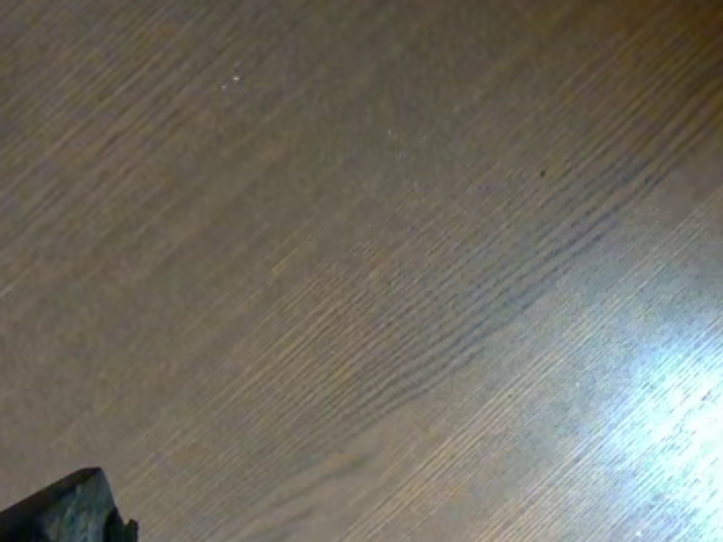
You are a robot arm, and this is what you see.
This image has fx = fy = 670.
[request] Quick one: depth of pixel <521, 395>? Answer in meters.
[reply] 0.325
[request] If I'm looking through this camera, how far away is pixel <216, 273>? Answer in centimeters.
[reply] 31.5
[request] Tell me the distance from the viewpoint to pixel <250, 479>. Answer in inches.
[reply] 12.8
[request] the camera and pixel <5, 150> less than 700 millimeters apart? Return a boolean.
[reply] true
